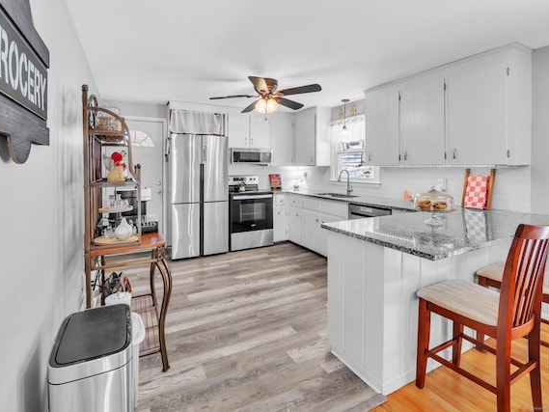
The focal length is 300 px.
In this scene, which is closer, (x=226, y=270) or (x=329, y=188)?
(x=226, y=270)

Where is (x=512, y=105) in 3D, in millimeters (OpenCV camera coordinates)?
(2070, -872, 2682)

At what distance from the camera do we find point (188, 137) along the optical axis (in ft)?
14.9

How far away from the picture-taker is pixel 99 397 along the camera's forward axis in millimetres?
1113

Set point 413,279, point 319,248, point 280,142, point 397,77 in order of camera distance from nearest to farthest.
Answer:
point 413,279 < point 397,77 < point 319,248 < point 280,142

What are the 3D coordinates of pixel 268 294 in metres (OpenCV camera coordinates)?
(-0.07, 0.95, 3.25)

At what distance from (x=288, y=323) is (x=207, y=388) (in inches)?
37.6

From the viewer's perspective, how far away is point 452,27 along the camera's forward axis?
7.71 feet

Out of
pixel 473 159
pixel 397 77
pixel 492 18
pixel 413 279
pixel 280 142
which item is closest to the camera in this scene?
pixel 413 279

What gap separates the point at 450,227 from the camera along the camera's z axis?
208cm

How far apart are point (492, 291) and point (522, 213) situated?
59.3 inches

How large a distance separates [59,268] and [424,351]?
2146 millimetres

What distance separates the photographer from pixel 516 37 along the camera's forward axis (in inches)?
99.6

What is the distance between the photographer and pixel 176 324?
2.61m

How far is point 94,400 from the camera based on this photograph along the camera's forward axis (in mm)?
1101

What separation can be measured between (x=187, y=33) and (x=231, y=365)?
251 centimetres

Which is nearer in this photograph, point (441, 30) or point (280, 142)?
point (441, 30)

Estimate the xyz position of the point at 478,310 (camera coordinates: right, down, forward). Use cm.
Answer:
(102, 53, 155)

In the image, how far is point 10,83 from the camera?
0.89 meters

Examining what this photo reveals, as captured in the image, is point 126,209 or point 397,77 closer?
point 126,209

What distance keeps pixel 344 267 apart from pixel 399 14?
181 cm

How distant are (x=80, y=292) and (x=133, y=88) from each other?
272cm

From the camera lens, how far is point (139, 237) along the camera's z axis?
1.89 m
